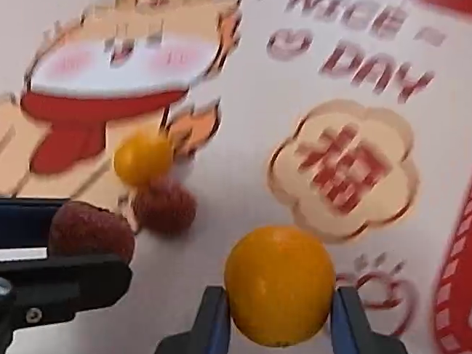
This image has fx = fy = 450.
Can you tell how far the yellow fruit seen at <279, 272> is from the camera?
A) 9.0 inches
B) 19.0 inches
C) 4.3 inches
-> C) 4.3 inches
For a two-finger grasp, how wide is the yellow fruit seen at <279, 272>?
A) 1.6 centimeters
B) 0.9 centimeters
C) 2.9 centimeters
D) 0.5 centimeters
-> C) 2.9 centimeters
